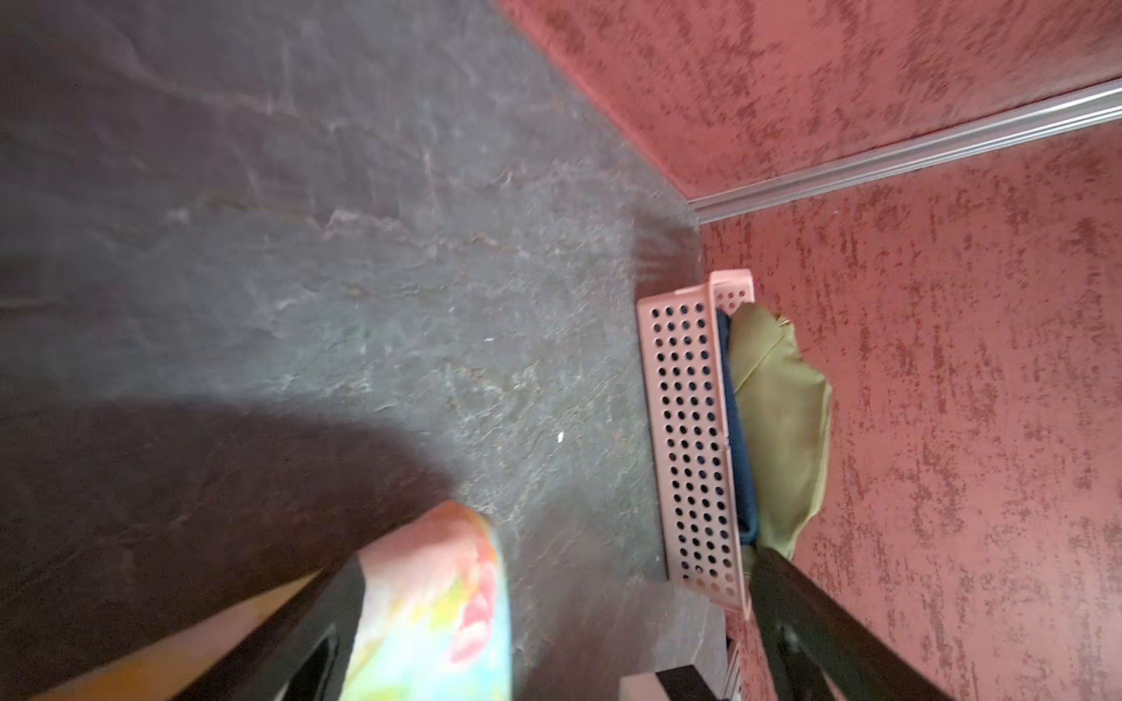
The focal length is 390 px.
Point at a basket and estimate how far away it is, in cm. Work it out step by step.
Position in the image: (679, 342)
Edges: (689, 588), (695, 286)
Size in the image = √((695 - 689)² + (588 - 286)²) = 302 px
True size ≈ 31.3 cm
Depth = focal length · true size / size in the image = 390 · 31.3 / 302 = 40.4 cm
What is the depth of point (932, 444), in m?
0.559
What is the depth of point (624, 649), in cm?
35.9
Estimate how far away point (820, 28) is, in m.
0.339
